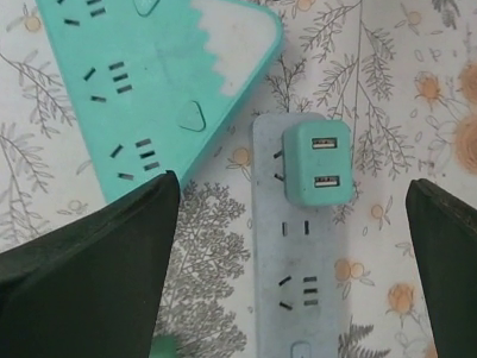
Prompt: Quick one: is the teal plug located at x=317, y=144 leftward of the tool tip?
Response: no

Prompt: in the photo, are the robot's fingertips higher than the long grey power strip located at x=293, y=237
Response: Yes.

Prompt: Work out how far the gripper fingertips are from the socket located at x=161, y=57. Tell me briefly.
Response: 12.7 centimeters in a straight line.

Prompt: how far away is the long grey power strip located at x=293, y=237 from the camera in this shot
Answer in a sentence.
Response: The depth is 26.0 centimeters.

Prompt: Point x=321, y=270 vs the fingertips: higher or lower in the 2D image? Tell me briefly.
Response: Point x=321, y=270 is lower in the 2D image.

